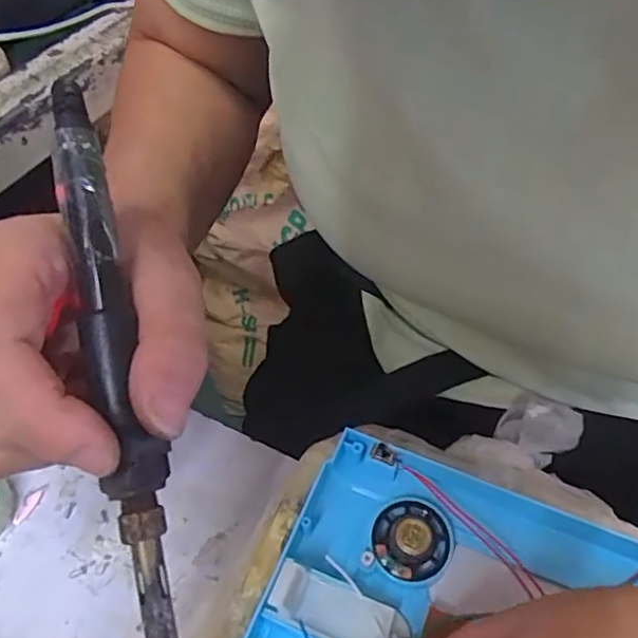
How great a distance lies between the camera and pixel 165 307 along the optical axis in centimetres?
19.1

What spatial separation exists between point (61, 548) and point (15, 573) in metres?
0.019

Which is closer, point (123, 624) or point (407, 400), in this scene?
point (123, 624)

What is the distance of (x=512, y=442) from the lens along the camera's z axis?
265 mm

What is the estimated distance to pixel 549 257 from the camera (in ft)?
0.731

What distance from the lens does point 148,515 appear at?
0.579 ft

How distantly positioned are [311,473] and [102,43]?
0.427 metres

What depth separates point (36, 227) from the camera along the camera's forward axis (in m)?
0.186

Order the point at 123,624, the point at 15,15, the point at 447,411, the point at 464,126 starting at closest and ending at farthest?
the point at 464,126, the point at 123,624, the point at 447,411, the point at 15,15

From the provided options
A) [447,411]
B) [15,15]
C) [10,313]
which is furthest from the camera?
[15,15]

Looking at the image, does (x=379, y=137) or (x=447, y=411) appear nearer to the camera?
(x=379, y=137)

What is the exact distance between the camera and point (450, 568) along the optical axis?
0.739 feet

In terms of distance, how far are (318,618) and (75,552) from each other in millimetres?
115

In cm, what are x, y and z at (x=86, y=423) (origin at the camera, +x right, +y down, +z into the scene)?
(-6.0, 2.7, 16.3)

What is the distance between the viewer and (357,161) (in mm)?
238

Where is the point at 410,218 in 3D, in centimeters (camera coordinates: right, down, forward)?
(3.7, -4.1, 24.5)

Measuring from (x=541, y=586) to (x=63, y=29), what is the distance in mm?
545

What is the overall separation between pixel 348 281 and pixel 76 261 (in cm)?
23.1

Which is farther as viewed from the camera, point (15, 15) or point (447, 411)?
point (15, 15)

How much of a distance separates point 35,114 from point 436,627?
438 millimetres

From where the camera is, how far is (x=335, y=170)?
250 millimetres

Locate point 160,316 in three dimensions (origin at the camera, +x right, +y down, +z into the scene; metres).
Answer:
(-0.048, -0.001, 0.188)

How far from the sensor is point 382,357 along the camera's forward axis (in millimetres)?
376
